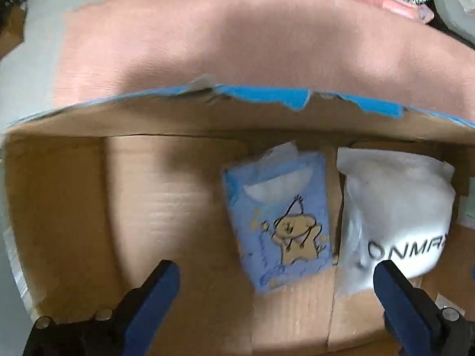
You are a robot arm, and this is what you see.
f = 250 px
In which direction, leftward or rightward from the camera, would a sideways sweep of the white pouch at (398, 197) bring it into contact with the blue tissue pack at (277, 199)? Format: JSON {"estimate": "leftward"}
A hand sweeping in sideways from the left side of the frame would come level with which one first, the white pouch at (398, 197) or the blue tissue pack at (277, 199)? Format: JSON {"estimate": "the blue tissue pack"}
